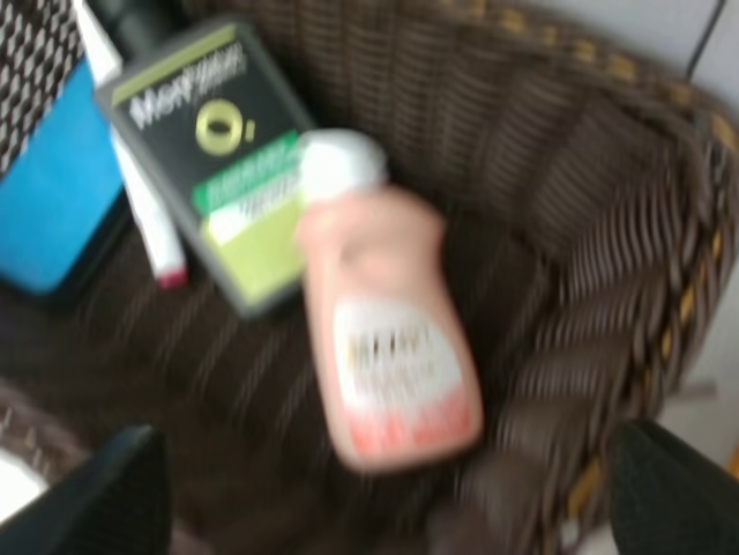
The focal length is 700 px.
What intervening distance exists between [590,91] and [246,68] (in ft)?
0.478

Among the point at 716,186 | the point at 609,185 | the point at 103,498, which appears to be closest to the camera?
the point at 103,498

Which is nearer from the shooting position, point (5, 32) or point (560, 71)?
point (560, 71)

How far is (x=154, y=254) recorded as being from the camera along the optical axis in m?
0.341

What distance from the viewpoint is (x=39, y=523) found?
8.2 centimetres

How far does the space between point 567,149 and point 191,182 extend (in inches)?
6.17

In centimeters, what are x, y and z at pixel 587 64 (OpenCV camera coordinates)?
(8.1, -8.1, 26.5)

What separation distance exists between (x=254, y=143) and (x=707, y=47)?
207 millimetres

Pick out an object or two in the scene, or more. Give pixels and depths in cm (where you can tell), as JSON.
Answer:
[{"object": "white marker", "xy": [144, 221], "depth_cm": 33.4}, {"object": "dark green bottle", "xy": [221, 162], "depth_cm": 30.2}, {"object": "small pink bottle", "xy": [387, 348]}, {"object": "dark brown basket", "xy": [601, 231]}, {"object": "blue-sided block", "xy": [52, 197], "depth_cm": 37.0}]

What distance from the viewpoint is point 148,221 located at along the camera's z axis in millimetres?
334

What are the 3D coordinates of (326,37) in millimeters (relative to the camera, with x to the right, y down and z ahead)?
(-21, -111, 326)

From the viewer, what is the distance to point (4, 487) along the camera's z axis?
1.007 feet

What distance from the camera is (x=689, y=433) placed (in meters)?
0.279

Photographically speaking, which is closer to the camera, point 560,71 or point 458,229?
point 560,71

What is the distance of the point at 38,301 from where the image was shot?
36.0 centimetres

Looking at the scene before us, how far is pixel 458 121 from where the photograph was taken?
0.310 metres

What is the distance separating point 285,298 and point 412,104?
4.13 inches

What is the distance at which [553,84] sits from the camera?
275 mm
